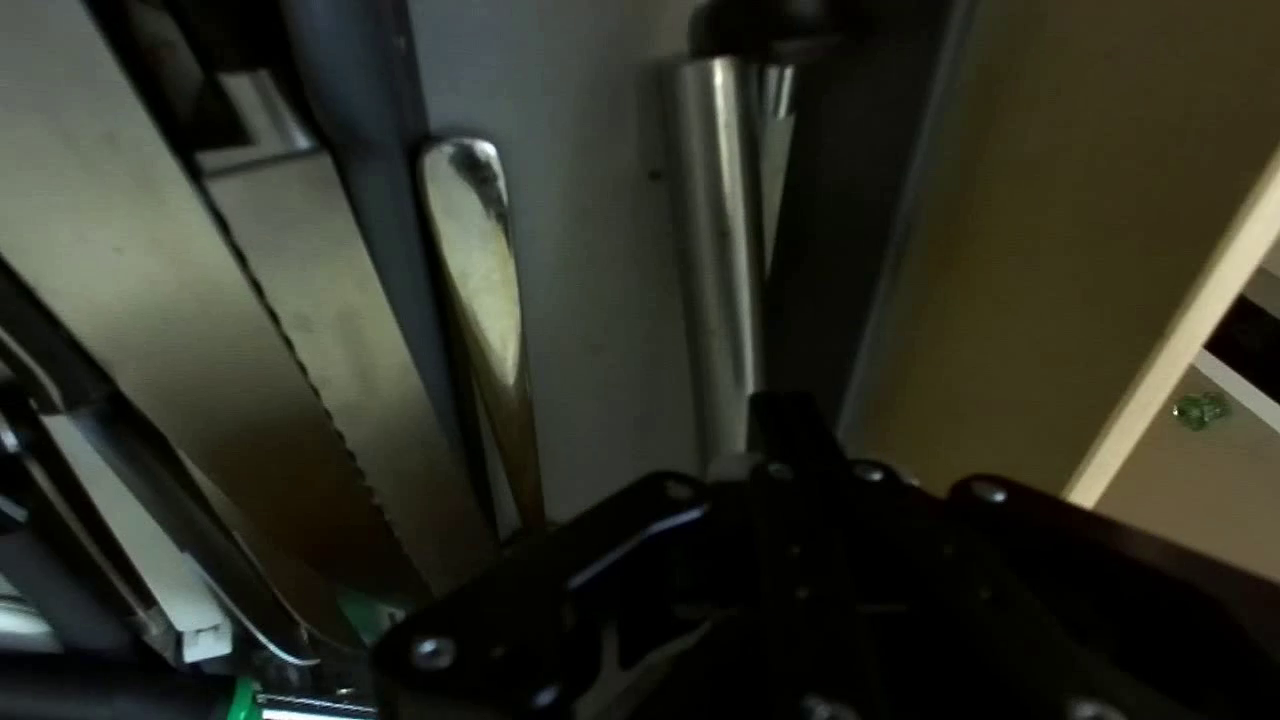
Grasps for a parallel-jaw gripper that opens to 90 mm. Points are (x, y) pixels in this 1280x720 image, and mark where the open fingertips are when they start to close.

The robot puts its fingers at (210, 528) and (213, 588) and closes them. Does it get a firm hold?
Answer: No

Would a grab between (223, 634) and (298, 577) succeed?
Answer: Yes

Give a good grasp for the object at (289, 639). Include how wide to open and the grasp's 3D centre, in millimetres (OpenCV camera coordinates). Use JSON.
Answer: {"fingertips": [[162, 578], [260, 540]], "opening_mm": 25, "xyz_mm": [-113, 52, 192]}

